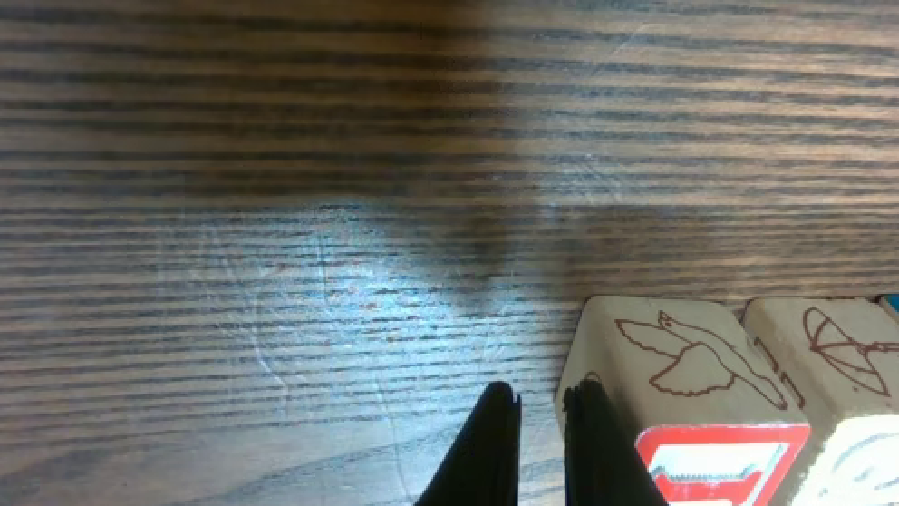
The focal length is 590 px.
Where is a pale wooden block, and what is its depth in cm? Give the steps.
Location: (716, 423)
Edge pixels: (580, 317), (783, 475)
Apparent size = sqrt((783 - 580)**2 + (475 - 317)**2) = 257 px
Physical size ~ 4.2 cm
Distance = focal length * physical size / apparent size = 590 * 4.2 / 257 = 9.6 cm
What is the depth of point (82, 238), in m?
0.086
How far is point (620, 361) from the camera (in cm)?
9.7
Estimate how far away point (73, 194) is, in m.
0.083
